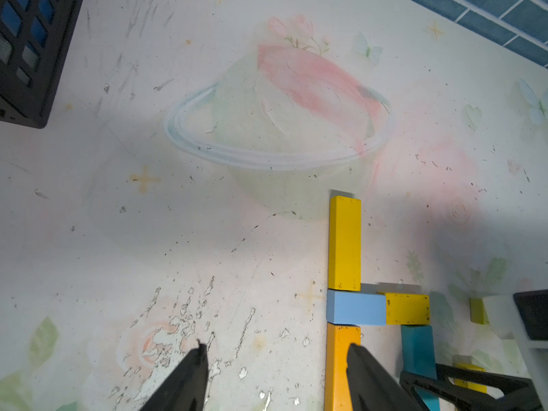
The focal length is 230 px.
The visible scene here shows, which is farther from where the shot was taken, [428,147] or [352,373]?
[428,147]

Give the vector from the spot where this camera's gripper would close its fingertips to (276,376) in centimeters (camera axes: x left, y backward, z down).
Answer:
(-0.1, -10.9, 9.0)

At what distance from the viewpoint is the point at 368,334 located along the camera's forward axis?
0.234 metres

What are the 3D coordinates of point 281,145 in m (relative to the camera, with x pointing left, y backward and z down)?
(-0.008, -0.250, -0.059)

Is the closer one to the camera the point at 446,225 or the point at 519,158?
the point at 446,225

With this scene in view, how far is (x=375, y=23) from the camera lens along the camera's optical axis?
33.2cm

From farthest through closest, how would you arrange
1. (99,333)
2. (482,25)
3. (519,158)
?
1. (482,25)
2. (519,158)
3. (99,333)

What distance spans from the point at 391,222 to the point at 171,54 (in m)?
0.291

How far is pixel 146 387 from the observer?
0.574 feet

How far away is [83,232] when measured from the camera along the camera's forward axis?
0.612 feet

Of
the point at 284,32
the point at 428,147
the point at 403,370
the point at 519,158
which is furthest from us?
the point at 519,158

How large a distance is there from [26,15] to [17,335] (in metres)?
0.211

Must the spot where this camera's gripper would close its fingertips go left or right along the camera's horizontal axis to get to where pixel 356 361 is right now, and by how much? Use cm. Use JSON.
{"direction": "right", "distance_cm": 2.8}

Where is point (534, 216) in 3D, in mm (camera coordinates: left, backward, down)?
(-404, -349, 16)

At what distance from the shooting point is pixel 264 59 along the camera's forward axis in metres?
0.267

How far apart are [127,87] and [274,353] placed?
26.5 centimetres

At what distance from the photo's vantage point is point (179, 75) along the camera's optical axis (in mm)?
235

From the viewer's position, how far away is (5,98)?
16.0 centimetres

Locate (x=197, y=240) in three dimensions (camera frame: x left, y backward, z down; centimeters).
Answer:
(6.9, -20.8, 3.0)

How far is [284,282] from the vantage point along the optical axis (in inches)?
8.72

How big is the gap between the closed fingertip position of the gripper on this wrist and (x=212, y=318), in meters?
0.125

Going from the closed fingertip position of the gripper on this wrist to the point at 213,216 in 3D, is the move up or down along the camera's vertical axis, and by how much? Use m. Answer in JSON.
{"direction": "up", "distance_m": 0.045}

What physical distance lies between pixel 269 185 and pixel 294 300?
109mm

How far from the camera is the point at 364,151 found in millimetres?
280

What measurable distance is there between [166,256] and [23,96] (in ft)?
0.483

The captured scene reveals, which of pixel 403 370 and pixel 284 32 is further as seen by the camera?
pixel 284 32

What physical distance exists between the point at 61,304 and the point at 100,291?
0.025m
